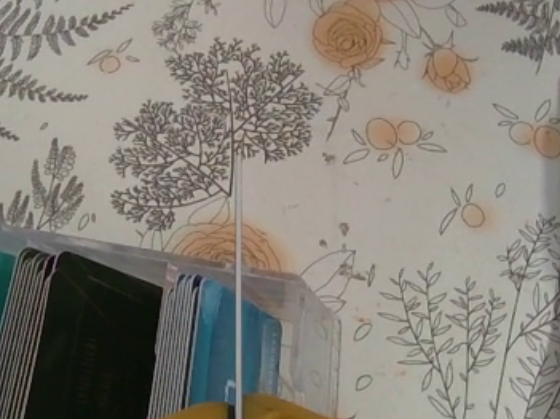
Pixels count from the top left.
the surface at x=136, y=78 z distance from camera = 8.9 in
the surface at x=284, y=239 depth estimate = 8.3 in
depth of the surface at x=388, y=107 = 9.2 in
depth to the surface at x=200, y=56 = 9.1 in
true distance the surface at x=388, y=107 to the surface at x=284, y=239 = 2.6 in
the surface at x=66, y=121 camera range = 8.5 in
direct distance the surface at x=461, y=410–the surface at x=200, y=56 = 5.9 in
